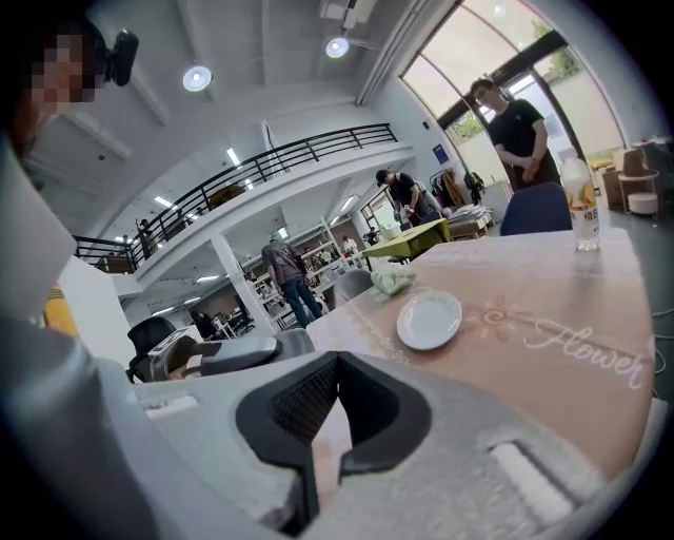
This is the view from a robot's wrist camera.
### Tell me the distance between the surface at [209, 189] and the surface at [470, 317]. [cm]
Close to 433.8 cm.

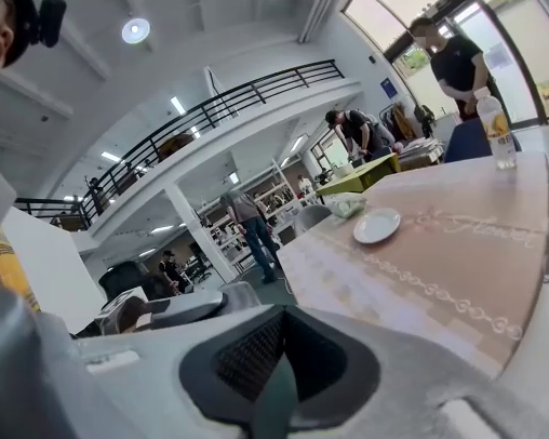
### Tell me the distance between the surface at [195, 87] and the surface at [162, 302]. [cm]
Close to 483.7 cm.

